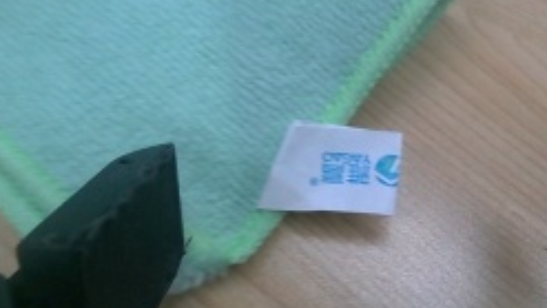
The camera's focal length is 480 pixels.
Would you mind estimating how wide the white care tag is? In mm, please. 19mm
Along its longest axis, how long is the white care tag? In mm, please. 29mm
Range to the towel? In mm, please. 131mm
